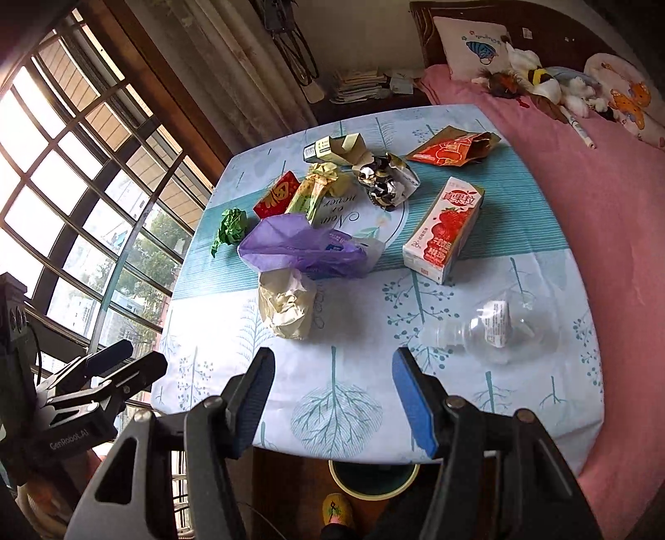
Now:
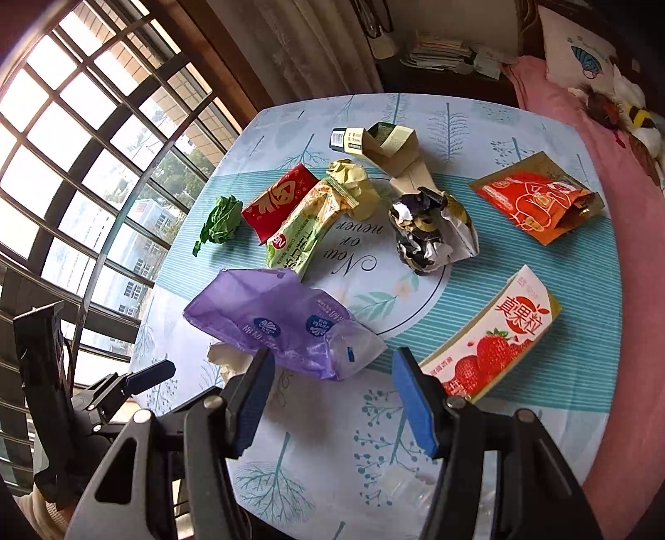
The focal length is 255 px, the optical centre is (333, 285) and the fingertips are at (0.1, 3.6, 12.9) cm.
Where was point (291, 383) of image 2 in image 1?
[324, 305]
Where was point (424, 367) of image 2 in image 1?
[413, 237]
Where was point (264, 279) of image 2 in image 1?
[291, 224]
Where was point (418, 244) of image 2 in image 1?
[382, 188]
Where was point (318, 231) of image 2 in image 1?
[316, 201]
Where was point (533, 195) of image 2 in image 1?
[446, 147]
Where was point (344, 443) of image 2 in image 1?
[383, 329]
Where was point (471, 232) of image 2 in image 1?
[411, 172]
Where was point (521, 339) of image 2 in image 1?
[465, 208]
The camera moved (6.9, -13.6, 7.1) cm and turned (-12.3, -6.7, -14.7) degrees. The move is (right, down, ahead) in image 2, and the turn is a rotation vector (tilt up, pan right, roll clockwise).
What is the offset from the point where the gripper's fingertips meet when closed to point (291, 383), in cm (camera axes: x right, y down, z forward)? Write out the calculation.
In image 1: (324, 305)
Lens distortion: small
Without the rotation = (324, 305) rotated by (12.3, 6.7, 14.7) degrees = (356, 251)
Parallax in y = 251 − 383 = -132 px
Pixels from centre = 251 − 285 = -34 px
Depth = (focal length × move down − pixels from centre × move ahead) ÷ parallax = (255 × (-13.6) − (-34) × 7.1) ÷ (-132) = (-3468 − (-241.4)) ÷ (-132) = -3226.6 ÷ (-132) = 24.4 cm
Right of the camera ≈ -4.3 cm
Down from the camera ≈ 10.0 cm
Offset = (right, down, depth) − fingertips = (-4.3, 10.0, 24.4) − (0.1, 3.6, 12.9) = (-4.4, 6.4, 11.5) cm
Is that point where the fingertips would close? no
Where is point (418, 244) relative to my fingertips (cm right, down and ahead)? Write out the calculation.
In image 1: (382, 188)
Lens distortion: too large to triangulate
Estimated depth ≈ 20.9 cm
Right of the camera ≈ 7.3 cm
Down from the camera ≈ -3.6 cm
Offset = (right, down, depth) − fingertips = (7.3, -3.6, 20.9) − (0.1, 3.6, 12.9) = (7.2, -7.2, 8.0) cm
Is that point where the fingertips would close? no
